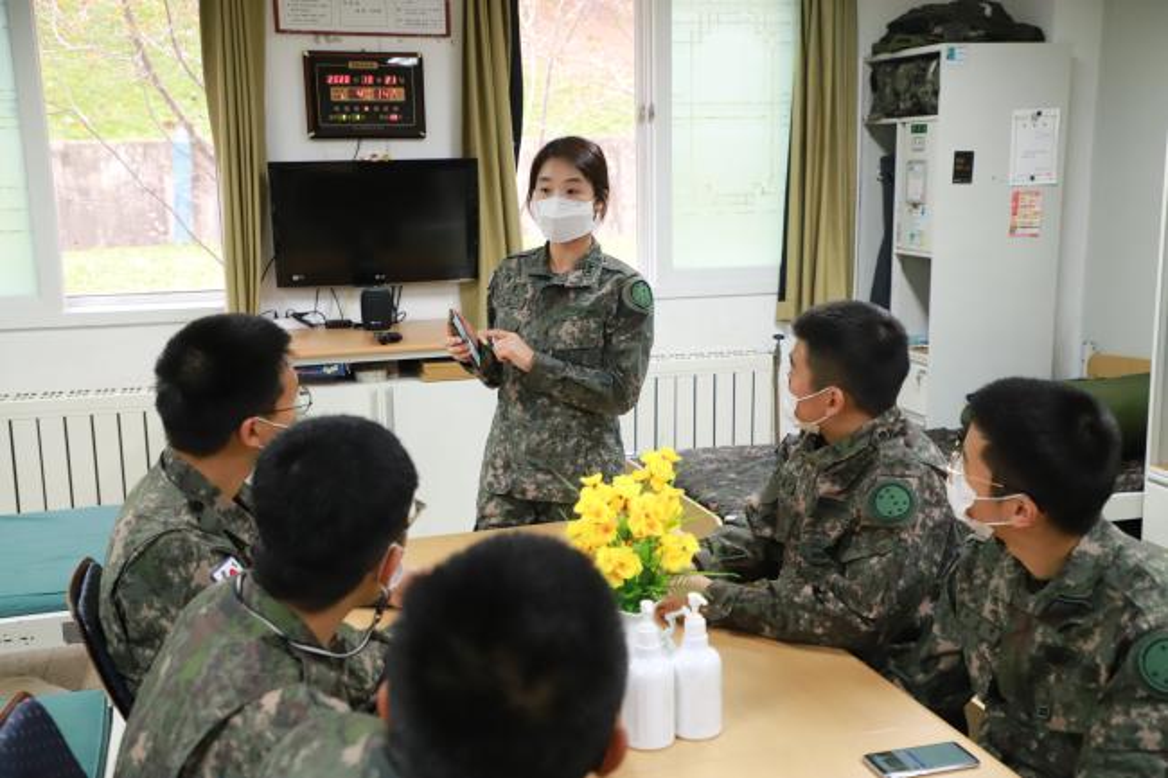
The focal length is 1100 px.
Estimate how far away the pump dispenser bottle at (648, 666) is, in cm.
159.2
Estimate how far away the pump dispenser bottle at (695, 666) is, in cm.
161.4
